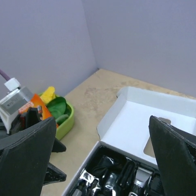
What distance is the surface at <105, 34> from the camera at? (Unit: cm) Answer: 82.0
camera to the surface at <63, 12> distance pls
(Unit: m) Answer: 0.748
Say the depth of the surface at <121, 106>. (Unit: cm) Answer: 63.0
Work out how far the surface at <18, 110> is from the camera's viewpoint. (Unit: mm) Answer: 267
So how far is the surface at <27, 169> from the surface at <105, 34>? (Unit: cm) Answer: 81.7
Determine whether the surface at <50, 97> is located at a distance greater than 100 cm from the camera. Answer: no
